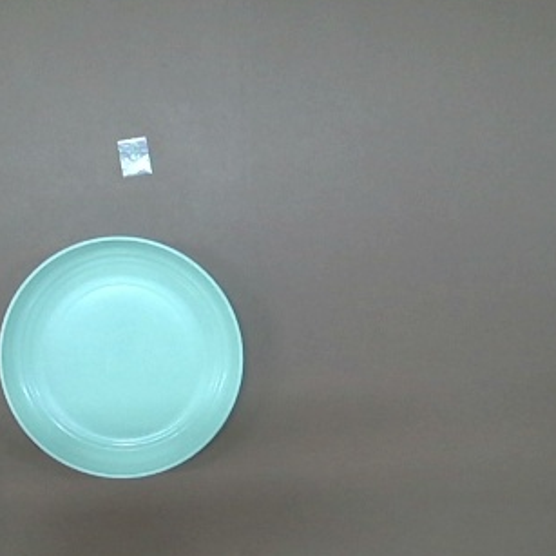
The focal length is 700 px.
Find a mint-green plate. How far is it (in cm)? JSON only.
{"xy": [120, 350], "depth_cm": 58.9}
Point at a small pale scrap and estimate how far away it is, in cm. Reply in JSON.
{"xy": [131, 149], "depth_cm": 57.3}
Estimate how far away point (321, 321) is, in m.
0.592
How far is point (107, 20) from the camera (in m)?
0.559
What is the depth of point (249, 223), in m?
0.582
